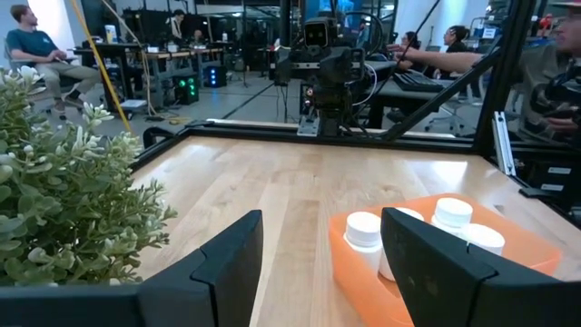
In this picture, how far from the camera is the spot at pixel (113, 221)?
176 mm.
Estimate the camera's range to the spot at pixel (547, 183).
Around 679 mm.
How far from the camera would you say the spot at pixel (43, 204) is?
Depth: 126 mm.
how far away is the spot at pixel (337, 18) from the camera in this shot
About 578 mm from the camera.
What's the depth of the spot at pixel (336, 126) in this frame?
Close to 726 mm.
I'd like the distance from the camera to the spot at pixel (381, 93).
Looks like 1130 mm.
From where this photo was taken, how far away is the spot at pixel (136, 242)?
Approximately 171 mm.
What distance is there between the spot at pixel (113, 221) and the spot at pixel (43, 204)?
Roughly 52 mm in a straight line.
